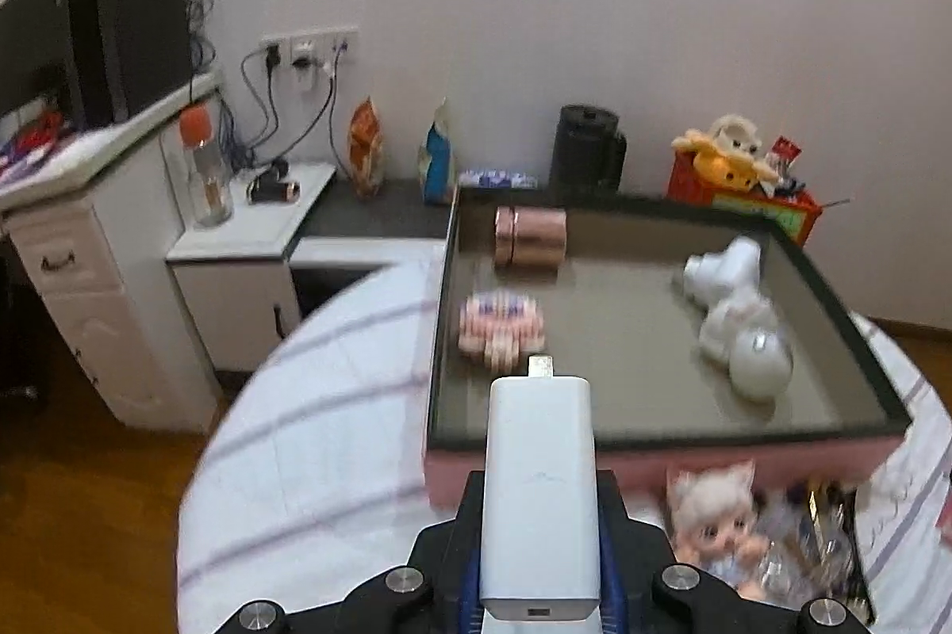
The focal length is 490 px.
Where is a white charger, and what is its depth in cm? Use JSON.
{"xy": [540, 517], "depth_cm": 9.0}
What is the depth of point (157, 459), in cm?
93.8
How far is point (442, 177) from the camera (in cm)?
99.3
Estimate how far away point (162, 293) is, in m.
0.805
